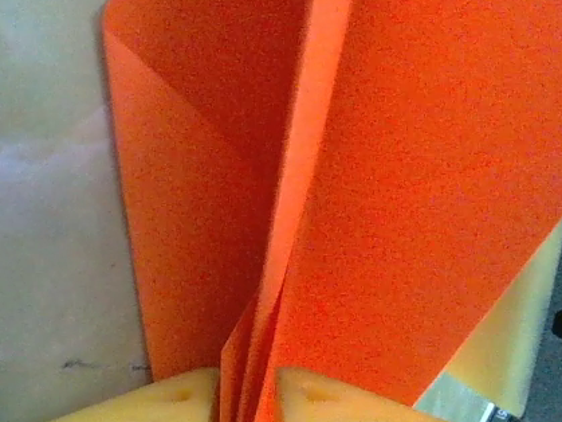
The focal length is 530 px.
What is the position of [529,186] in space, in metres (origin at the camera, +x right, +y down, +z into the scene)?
(0.035, -0.004, 0.077)

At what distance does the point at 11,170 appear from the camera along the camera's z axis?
58 millimetres

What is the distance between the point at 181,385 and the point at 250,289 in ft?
0.061

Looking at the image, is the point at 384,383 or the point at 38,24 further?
the point at 384,383

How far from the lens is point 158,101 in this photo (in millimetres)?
67

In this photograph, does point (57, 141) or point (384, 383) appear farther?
point (384, 383)

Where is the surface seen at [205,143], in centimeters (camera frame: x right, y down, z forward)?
(-1.0, -0.9, 6.9)

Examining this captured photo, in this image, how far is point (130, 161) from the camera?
69 millimetres

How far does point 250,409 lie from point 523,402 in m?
0.048

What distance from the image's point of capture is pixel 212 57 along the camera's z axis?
66mm

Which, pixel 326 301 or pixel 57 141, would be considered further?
pixel 326 301

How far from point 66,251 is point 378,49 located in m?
0.048

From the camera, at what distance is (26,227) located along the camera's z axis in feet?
0.202

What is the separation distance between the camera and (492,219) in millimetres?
79

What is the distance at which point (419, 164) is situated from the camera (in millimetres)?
74

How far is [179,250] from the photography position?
75mm

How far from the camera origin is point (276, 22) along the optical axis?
0.065m

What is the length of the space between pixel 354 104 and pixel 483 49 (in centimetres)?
1.8

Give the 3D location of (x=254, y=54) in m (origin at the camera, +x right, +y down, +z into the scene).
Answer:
(-0.003, -0.020, 0.066)

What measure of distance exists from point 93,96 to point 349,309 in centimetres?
4.9
